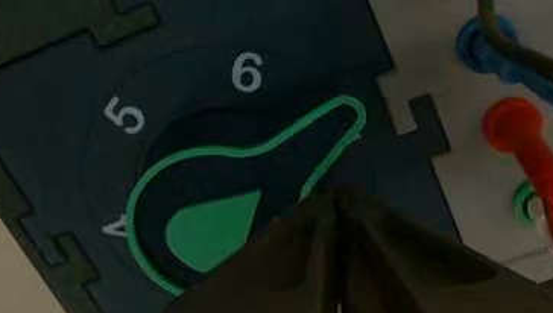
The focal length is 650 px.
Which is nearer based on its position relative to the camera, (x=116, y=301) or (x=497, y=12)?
(x=497, y=12)

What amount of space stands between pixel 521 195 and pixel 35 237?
0.126 m

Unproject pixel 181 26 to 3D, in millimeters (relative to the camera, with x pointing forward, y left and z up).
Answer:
(147, 22, 30)

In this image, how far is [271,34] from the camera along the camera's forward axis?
147mm

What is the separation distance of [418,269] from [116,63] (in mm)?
90

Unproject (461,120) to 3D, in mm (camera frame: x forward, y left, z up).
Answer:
(154, -45, 9)

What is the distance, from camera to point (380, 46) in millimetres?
147

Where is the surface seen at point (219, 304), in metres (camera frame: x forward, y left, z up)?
(0.085, 0.007, -0.019)

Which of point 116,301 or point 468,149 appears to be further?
point 116,301

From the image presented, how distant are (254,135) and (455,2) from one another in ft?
0.179

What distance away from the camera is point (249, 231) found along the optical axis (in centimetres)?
15.0

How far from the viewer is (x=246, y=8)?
0.145 metres

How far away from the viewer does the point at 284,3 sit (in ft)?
0.471

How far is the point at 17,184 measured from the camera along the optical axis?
0.169 m

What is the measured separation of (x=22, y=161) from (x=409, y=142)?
0.097m

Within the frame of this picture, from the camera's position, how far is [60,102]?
0.157m

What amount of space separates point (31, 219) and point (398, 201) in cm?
9.5

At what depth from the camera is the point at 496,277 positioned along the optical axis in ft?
0.296

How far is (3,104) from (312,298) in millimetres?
105

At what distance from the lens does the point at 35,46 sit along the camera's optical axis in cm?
15.2

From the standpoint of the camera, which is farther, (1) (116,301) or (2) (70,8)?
(1) (116,301)
